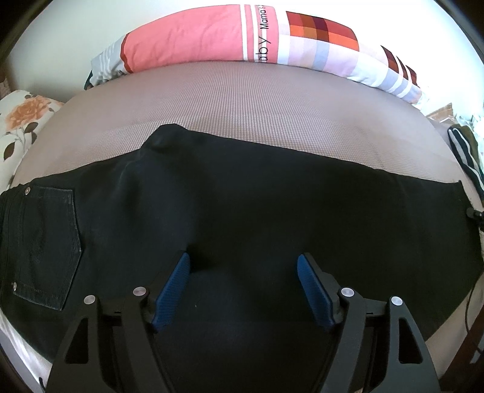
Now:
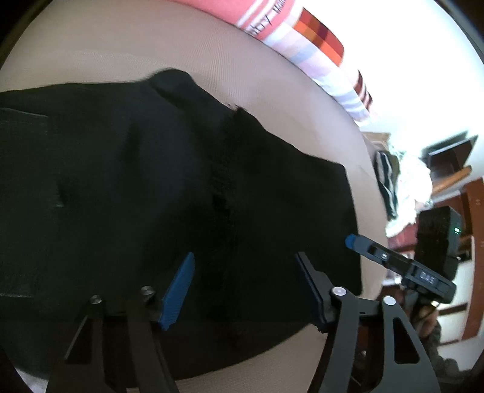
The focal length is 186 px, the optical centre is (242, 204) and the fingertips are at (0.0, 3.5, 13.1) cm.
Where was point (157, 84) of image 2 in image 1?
[152, 142]
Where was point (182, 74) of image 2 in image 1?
[174, 125]
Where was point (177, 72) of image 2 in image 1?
[168, 126]
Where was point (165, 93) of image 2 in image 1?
[158, 147]
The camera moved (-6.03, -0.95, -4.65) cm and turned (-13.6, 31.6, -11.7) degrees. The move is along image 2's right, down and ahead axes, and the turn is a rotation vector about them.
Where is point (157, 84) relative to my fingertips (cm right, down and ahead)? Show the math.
Same point in image 1: (152, 142)
Lens distortion: significant, but it mostly cancels in the depth
Corrected for the turn = (152, 142) rotated by (13.6, -31.6, 11.7) degrees = (-54, -35)
Disparity in x = -54 - 157 = -211 px
Pixels from centre = -54 - 242 = -296 px
Depth = (focal length * move right - pixels from centre * move ahead) / disparity = (186 * (-6.03) - (-296) * (-4.65)) / (-211) = (-1121.58 - 1376.4) / (-211) = -2497.98 / (-211) = 11.8 cm
Right of the camera ≈ -7.0 cm
Down from the camera ≈ -9.9 cm
Offset = (right, down, depth) - fingertips = (-7.0, -9.9, 11.8) - (0.0, 3.5, 13.1) = (-7.0, -13.4, -1.3) cm
Between the fingers? no
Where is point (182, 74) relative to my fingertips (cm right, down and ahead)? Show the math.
Same point in image 1: (174, 125)
Lens distortion: significant, but it mostly cancels in the depth
Corrected for the turn = (174, 125) rotated by (13.6, -31.6, 11.7) degrees = (12, -39)
Disparity in x = 12 - 182 = -170 px
Pixels from centre = 12 - 242 = -230 px
Depth = (focal length * move right - pixels from centre * move ahead) / disparity = (186 * (-6.03) - (-230) * (-4.65)) / (-170) = (-1121.58 - 1069.5) / (-170) = -2191.08 / (-170) = 12.9 cm
Right of the camera ≈ -5.3 cm
Down from the camera ≈ -11.5 cm
Offset = (right, down, depth) - fingertips = (-5.3, -11.5, 12.9) - (0.0, 3.5, 13.1) = (-5.3, -15.0, -0.2) cm
Between the fingers? no
